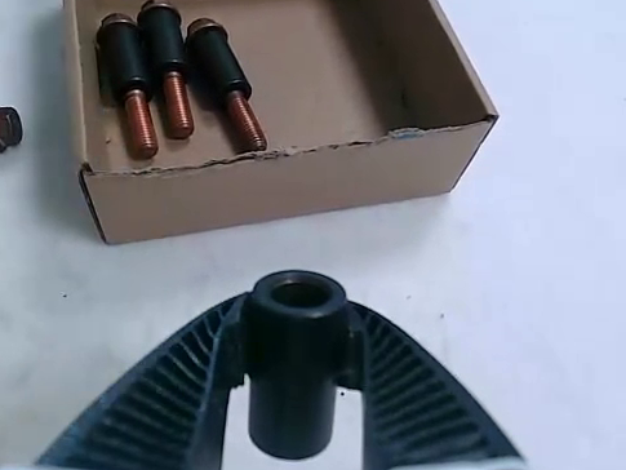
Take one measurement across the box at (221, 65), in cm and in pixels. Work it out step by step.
Real span ≈ 15.0 cm
Endpoints: (69, 77), (461, 47)
Apparent span = √((461 − 69)² + (77 − 47)²) = 393 px
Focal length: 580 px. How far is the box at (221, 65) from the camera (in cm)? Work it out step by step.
Depth = focal length × real span ÷ apparent span = 580 × 15.0 ÷ 393 = 22.1 cm
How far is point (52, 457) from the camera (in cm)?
8.2
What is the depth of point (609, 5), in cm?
35.3
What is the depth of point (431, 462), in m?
0.083
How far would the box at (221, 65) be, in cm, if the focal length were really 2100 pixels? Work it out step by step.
Depth = focal length × real span ÷ apparent span = 2100 × 15.0 ÷ 393 = 80.2 cm
